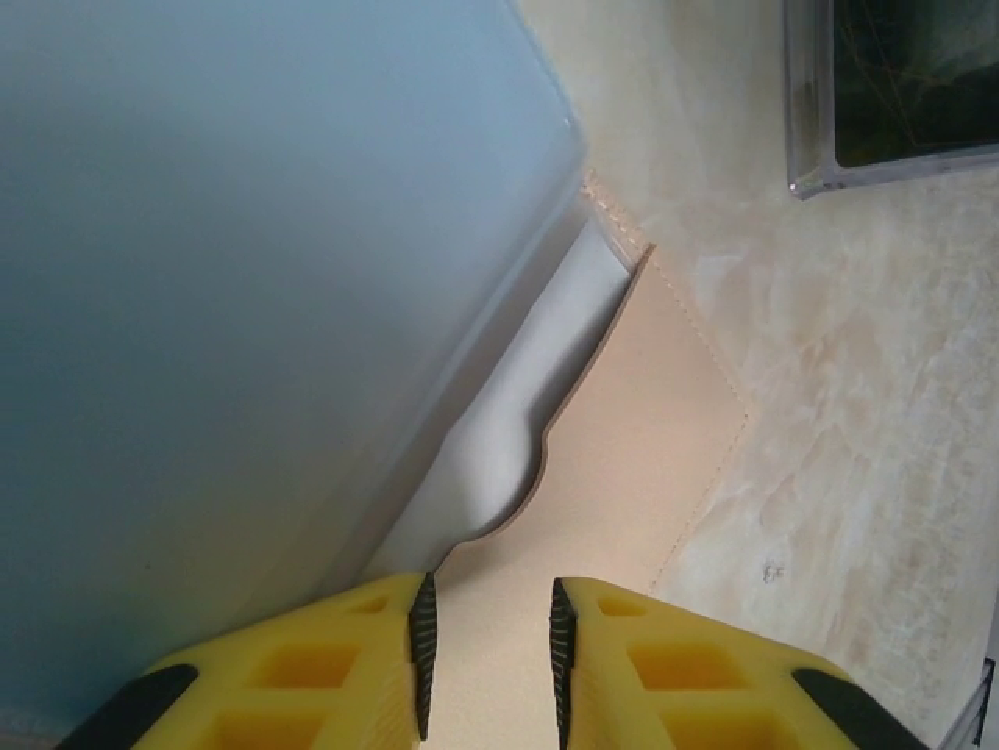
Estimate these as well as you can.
**Does the holder at 625,469 lie to the right of the claw here? Answer yes or no.**
yes

**From the camera's view, to reach the light blue card at 234,313, which way must the holder at 625,469 travel horizontally?**
left

**In image coordinates, is the whitish card at 515,407 located right or left of the light blue card at 234,313?**
right

**In the image, which vertical direction moves the gripper away from the whitish card at 515,407?**
down

